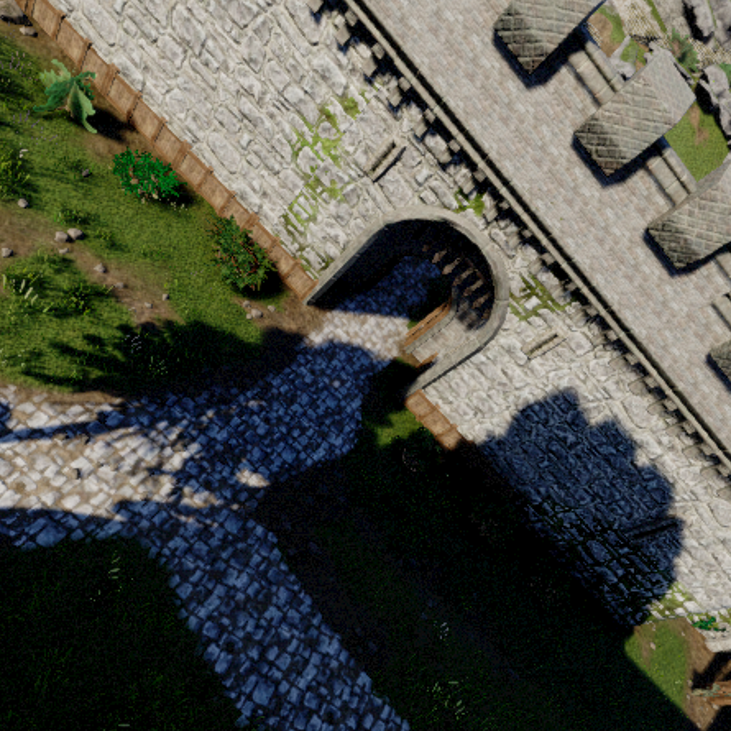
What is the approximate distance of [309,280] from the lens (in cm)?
1882

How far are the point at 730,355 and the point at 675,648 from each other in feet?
59.0

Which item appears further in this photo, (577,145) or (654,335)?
(654,335)

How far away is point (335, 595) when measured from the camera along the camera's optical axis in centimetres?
1384

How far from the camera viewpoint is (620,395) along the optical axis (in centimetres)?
1620

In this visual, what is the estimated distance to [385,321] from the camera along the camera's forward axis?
21.9 meters

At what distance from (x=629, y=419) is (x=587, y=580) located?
8.70 metres

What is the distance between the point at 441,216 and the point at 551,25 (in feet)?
17.6

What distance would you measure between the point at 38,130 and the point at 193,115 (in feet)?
14.0

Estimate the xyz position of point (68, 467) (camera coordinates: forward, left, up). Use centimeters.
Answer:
(1217, 649, -228)

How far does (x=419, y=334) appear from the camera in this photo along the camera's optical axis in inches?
840

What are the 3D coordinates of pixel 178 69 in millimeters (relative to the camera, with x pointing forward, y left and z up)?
(17016, 5576, 8939)

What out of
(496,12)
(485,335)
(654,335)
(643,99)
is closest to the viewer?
(643,99)

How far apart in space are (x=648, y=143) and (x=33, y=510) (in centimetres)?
1550

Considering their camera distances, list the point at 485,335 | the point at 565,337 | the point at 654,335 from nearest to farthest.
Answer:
1. the point at 654,335
2. the point at 565,337
3. the point at 485,335

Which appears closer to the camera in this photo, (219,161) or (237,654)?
(237,654)

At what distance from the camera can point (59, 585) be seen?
1095 centimetres

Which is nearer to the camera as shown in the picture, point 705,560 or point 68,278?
point 68,278

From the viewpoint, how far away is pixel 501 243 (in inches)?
605

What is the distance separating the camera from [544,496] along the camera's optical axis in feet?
64.7

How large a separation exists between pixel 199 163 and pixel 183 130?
1.08 metres

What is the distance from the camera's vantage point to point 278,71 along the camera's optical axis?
15.7m

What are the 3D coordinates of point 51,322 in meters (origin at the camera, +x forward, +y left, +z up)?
(13.62, 7.54, 1.00)
